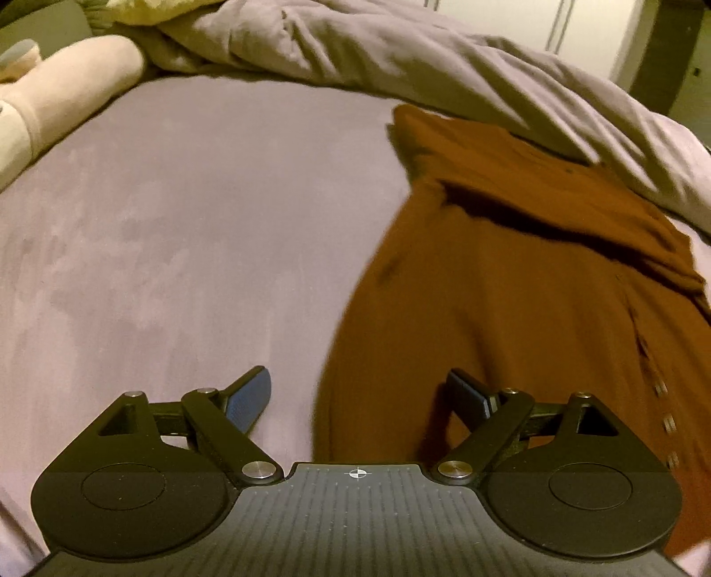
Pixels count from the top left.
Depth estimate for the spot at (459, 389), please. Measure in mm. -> Close to 127 millimeters.
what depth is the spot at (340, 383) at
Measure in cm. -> 14.4 centimeters, roughly.
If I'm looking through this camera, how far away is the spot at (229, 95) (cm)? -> Maybe 39.9 centimeters.
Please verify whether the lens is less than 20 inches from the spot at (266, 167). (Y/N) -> Y
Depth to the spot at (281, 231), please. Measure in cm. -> It's about 22.5 centimeters away.
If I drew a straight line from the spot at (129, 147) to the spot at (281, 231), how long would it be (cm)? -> approx 24.9 centimeters
